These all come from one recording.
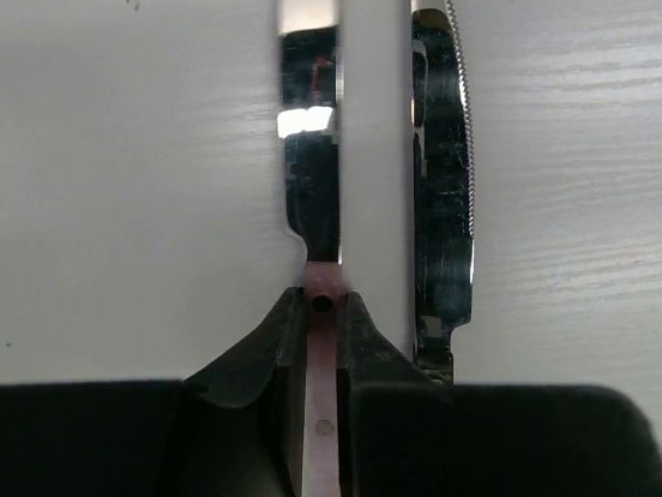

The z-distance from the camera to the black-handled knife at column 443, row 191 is 13.5 centimetres.
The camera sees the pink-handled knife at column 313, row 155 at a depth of 13.6 centimetres.
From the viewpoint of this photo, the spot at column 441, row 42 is 12.3 centimetres away.
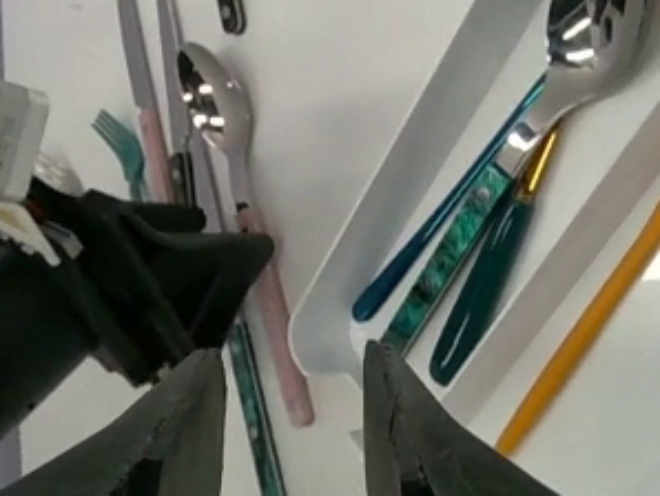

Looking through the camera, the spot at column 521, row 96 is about 33.5 centimetres away.
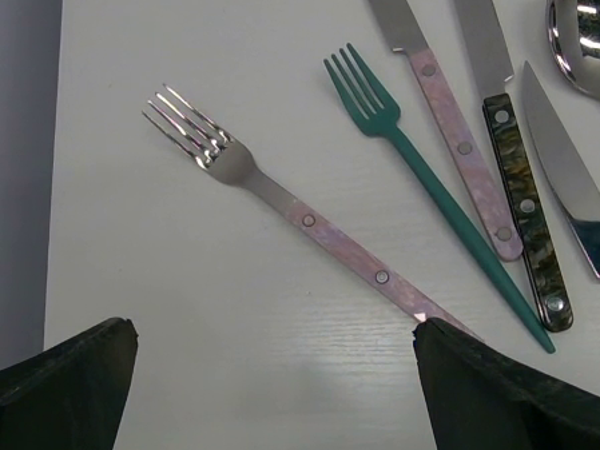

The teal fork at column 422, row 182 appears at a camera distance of 25.7 centimetres.
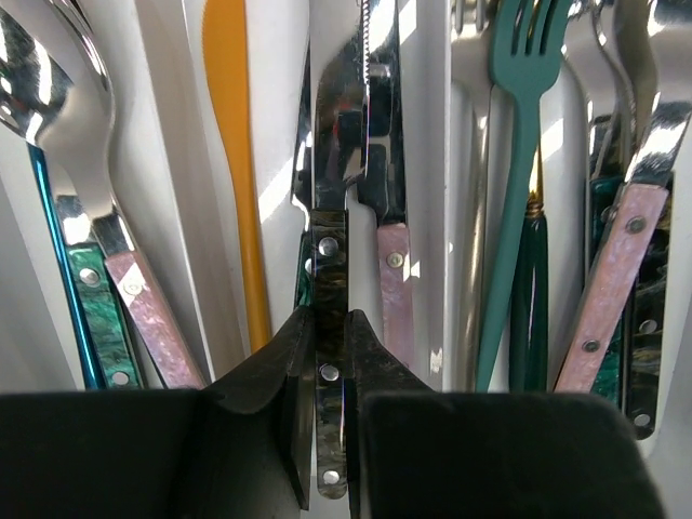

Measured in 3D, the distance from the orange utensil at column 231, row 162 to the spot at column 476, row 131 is 8.3 centimetres.
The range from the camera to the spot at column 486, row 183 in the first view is 13.6 centimetres.
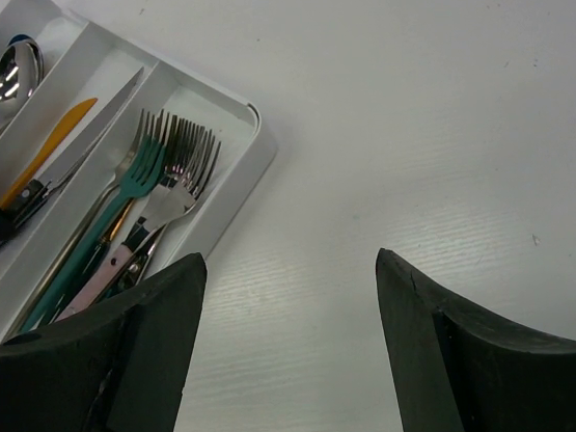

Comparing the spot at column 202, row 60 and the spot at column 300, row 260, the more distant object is the spot at column 202, row 60.
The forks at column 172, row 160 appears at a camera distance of 30.5 centimetres.
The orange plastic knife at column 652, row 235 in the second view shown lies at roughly 29.5 centimetres from the camera.
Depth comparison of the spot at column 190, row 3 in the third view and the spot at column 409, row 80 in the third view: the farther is the spot at column 190, row 3 in the third view.
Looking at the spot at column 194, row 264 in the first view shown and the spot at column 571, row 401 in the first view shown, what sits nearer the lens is the spot at column 571, row 401 in the first view shown.
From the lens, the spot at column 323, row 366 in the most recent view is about 26.4 centimetres away.
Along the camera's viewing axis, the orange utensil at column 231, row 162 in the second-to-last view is 14.6 centimetres out.
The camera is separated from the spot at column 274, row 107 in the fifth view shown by 31.2 centimetres.
